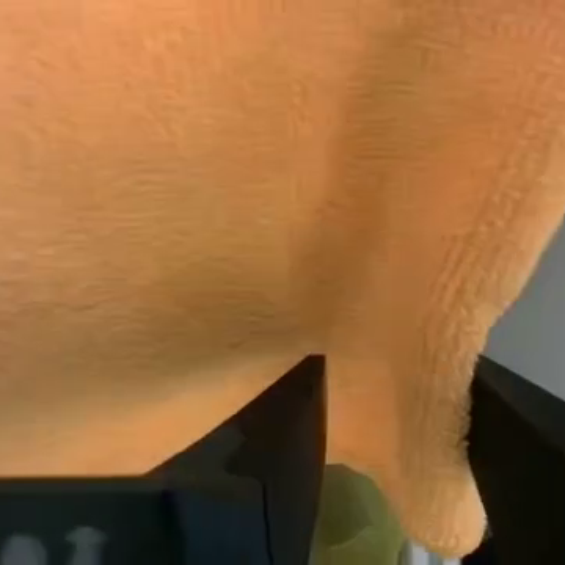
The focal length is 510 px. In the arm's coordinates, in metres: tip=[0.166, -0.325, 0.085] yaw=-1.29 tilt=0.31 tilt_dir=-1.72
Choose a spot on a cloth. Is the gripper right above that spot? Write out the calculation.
Cloth: pixel (404, 424)
Going straight down, the gripper lands at: (389, 376)
Gap right in the picture ≈ 0.001 m
Gap up in the picture ≈ -0.008 m
Picture right, in the arm's axes = (cos(yaw), sin(yaw)) = (cos(-1.29), sin(-1.29)) = (0.277, -0.961)
Picture up, in the arm's axes = (-sin(yaw), cos(yaw)) = (0.961, 0.277)
Move = gap right × picture right + gap up × picture up = 0.001 × (0.277, -0.961) + (-0.008) × (0.961, 0.277) = (-0.007, -0.003) m
Goal = tip + move = (0.166, -0.325) + (-0.007, -0.003) = (0.159, -0.328) m
Distance to move = √((-0.007)² + (-0.003)²) = 0.008 m
Lined up (within 0.02 m)? 0.008 < 0.02, so yes
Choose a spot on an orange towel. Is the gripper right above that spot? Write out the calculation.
Orange towel: pixel (151, 206)
Going straight down, the gripper lands at: (389, 376)
Gap right in the picture ≈ -0.046 m
Gap up in the picture ≈ 0.030 m
Picture right, in the arm's axes = (cos(yaw), sin(yaw)) = (cos(-1.29), sin(-1.29)) = (0.277, -0.961)
Picture up, in the arm's axes = (-sin(yaw), cos(yaw)) = (0.961, 0.277)
Move = gap right × picture right + gap up × picture up = -0.046 × (0.277, -0.961) + 0.030 × (0.961, 0.277) = (0.016, 0.053) m
Goal = tip + move = (0.166, -0.325) + (0.016, 0.053) = (0.182, -0.272) m
Distance to move = √(0.016² + 0.053²) = 0.055 m
Lined up (within 0.02 m)? 0.055 ≥ 0.02, so no
